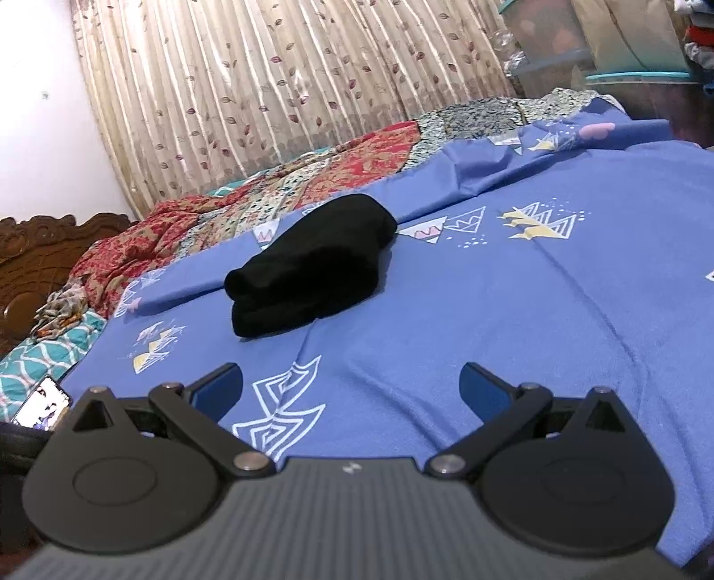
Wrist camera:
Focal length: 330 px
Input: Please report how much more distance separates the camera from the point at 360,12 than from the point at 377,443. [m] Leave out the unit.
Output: 0.872
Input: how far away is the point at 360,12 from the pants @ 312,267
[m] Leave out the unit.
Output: 1.334
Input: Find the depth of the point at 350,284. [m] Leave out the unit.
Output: 0.351
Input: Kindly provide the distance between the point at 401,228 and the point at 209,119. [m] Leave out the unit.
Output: 1.269
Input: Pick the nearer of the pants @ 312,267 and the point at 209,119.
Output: pants @ 312,267
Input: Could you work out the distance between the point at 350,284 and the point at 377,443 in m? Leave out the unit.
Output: 0.196
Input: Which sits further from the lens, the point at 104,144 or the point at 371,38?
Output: point at 104,144
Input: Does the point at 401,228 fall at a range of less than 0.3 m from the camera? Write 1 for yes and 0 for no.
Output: 0
